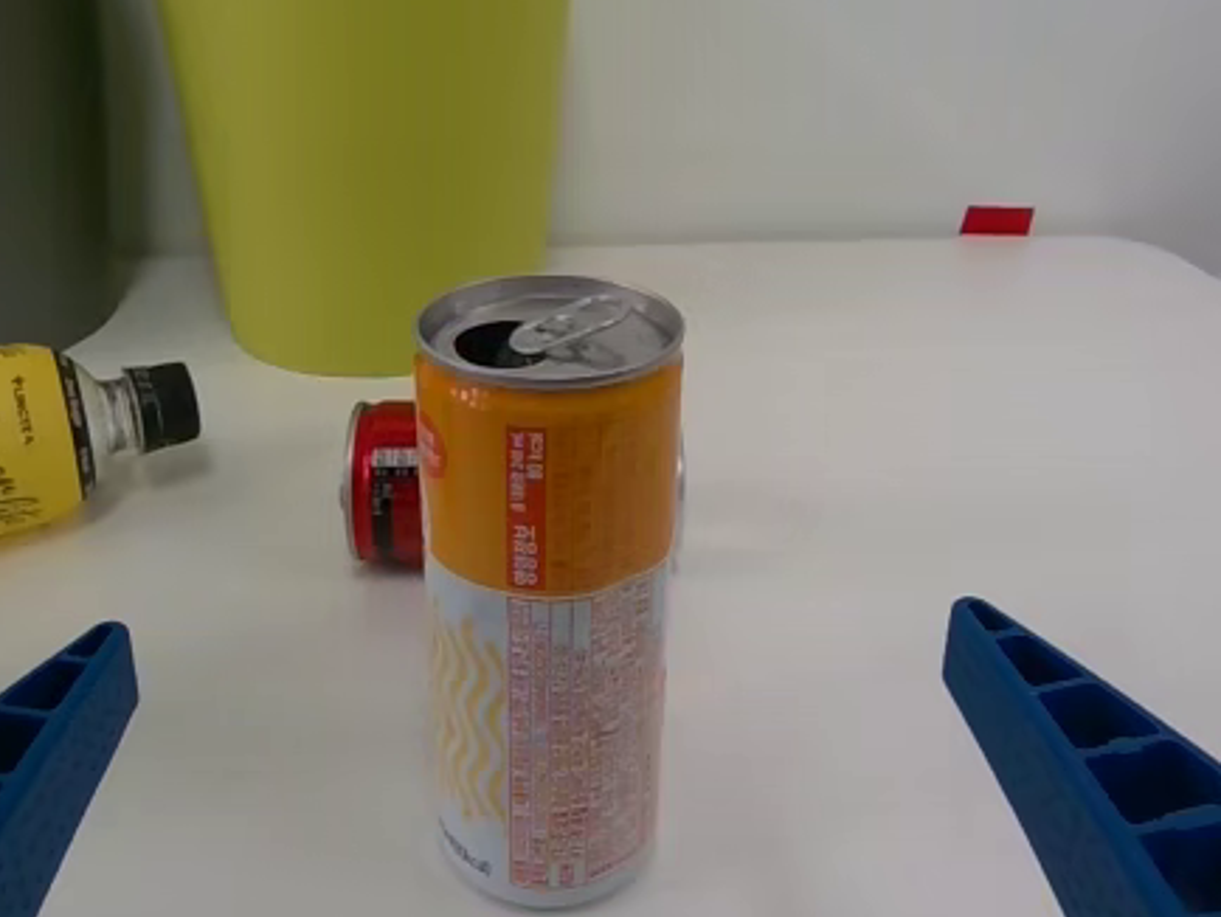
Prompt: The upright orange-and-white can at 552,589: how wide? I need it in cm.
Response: 4.7

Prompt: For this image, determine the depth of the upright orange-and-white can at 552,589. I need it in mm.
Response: 207

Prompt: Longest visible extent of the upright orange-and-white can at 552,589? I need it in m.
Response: 0.139

